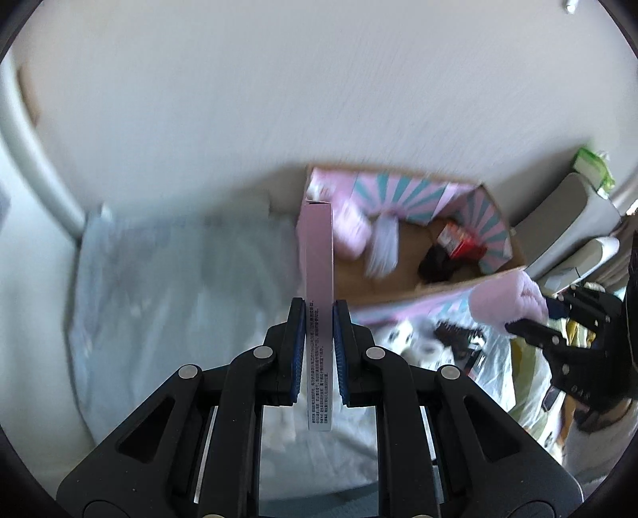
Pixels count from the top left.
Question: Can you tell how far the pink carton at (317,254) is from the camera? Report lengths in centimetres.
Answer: 11.2

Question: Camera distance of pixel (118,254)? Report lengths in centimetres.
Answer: 27.8

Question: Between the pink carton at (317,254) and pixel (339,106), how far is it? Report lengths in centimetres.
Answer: 22.3

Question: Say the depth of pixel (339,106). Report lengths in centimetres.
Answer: 25.0

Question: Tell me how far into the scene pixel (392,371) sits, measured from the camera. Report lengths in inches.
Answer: 2.7

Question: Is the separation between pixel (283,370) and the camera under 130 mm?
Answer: yes

